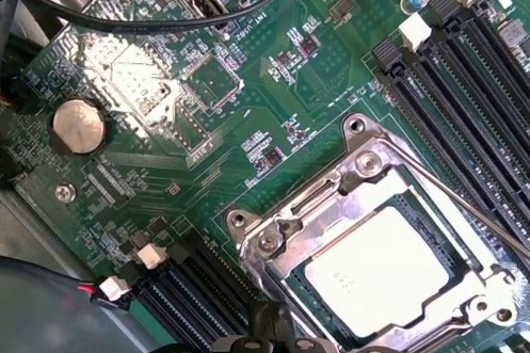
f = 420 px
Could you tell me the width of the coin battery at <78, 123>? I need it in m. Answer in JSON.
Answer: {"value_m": 0.02}
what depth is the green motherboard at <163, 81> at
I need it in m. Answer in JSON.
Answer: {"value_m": 0.16}
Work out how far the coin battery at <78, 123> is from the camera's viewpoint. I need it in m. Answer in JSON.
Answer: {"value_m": 0.16}
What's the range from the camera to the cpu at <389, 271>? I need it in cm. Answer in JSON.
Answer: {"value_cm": 16}
